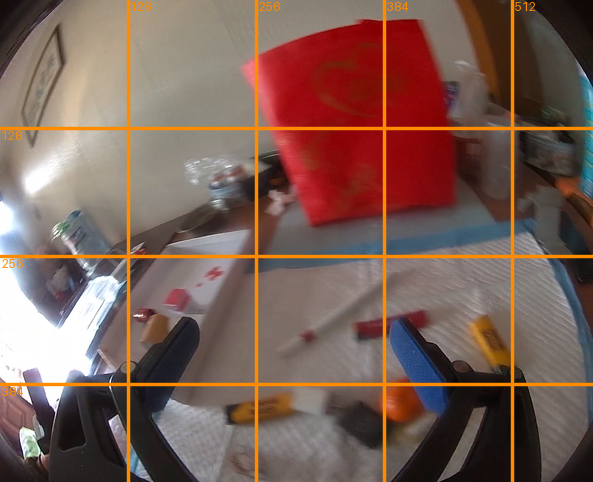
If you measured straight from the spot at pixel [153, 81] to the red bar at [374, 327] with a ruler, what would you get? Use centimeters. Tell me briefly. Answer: Somewhere around 105.8cm.
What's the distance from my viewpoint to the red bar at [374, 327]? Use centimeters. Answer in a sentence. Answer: It's 20.9cm away.
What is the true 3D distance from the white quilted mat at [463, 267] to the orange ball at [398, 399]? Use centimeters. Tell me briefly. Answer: Roughly 18.3cm in a straight line.
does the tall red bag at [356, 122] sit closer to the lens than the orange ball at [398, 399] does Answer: No.
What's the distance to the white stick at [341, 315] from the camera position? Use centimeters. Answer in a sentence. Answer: The depth is 24.3cm.
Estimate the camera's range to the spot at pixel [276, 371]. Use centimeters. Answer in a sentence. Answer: I'd say 22.0cm.
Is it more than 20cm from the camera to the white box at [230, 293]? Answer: Yes.
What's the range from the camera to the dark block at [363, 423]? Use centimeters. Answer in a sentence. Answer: Its depth is about 13.5cm.
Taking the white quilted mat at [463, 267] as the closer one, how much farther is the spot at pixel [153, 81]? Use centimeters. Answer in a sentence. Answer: It's 36.7cm farther away.
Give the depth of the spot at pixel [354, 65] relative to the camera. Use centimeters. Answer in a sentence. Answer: It's roughly 20.2cm from the lens.
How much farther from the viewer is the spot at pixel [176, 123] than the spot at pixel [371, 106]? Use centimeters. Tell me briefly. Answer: 48.4cm.
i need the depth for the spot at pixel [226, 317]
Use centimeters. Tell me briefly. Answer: Depth: 30.5cm.
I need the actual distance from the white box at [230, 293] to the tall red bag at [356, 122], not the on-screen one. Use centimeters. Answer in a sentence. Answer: That's roughly 29.5cm.
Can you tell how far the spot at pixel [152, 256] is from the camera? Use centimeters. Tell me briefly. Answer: 77.4cm.
